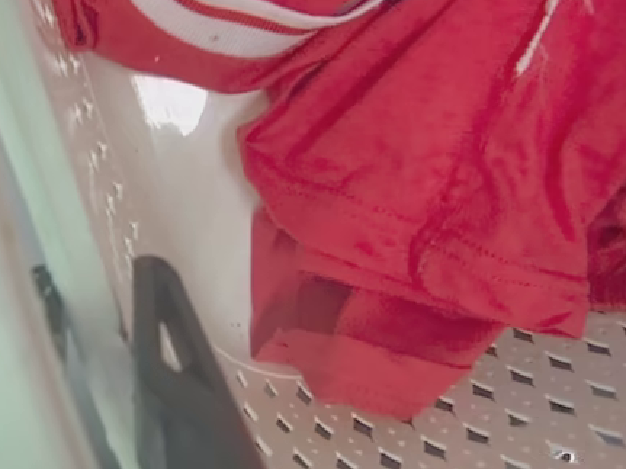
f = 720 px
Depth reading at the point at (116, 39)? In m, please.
0.242 m
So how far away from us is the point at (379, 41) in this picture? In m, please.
0.267 m
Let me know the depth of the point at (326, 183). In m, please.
0.260 m
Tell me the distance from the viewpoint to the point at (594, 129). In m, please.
0.269 m
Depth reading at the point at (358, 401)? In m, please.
0.264 m
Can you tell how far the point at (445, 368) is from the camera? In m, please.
0.267 m
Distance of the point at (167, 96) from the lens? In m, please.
0.268 m
